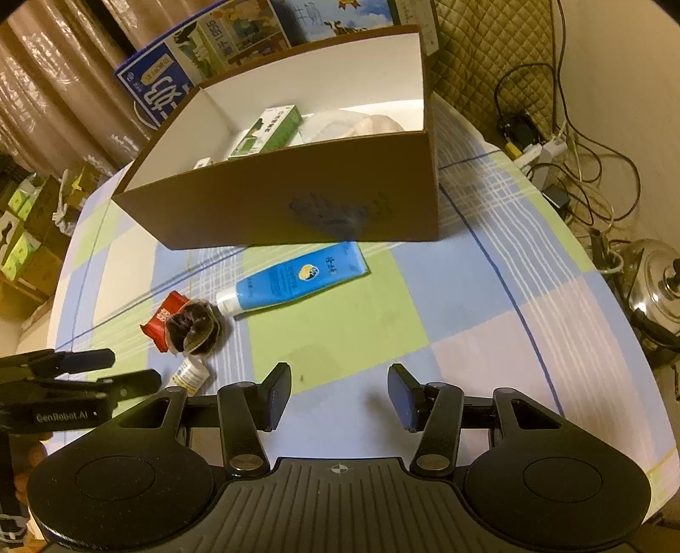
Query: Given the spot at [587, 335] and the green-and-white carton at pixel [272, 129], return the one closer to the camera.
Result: spot at [587, 335]
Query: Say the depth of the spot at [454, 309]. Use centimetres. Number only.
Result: 23.8
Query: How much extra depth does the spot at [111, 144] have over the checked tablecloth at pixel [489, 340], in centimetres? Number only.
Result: 106.4
